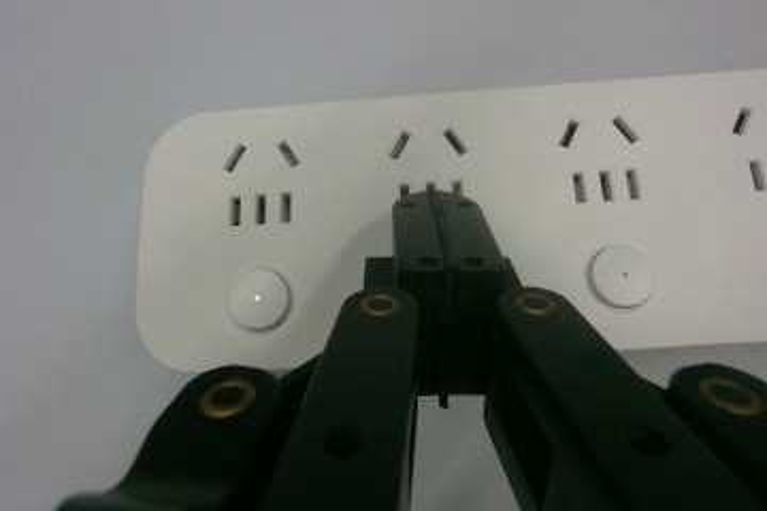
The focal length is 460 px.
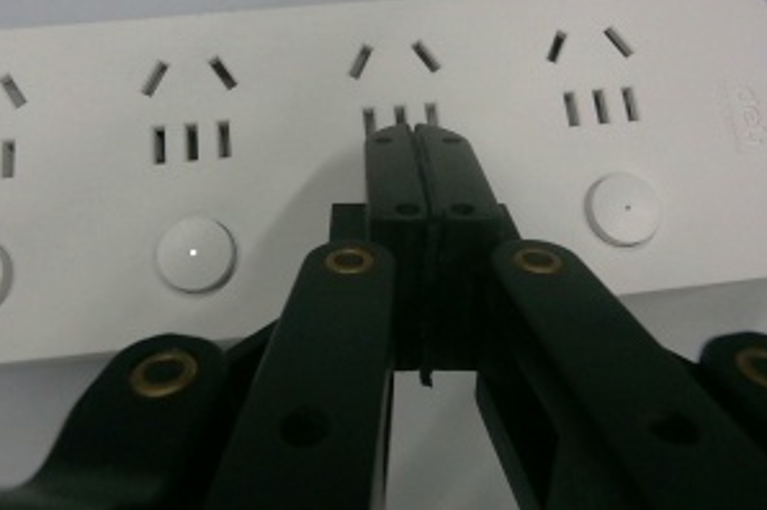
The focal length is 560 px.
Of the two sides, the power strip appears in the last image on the left.
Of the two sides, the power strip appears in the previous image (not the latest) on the right.
